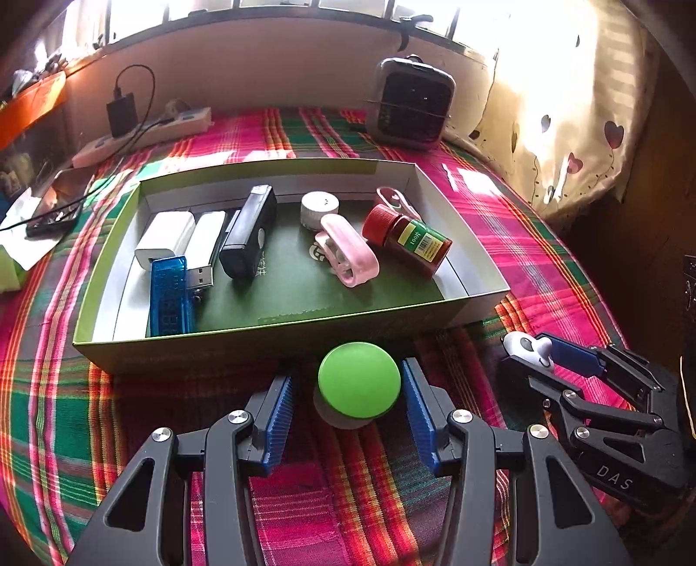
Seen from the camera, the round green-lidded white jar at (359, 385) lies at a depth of 10 cm.
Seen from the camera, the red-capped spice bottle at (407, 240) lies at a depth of 16 cm.
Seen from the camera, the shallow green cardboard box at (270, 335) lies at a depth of 11 cm.
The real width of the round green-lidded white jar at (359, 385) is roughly 3 cm.
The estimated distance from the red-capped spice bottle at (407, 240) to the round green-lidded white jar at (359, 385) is 10 cm.
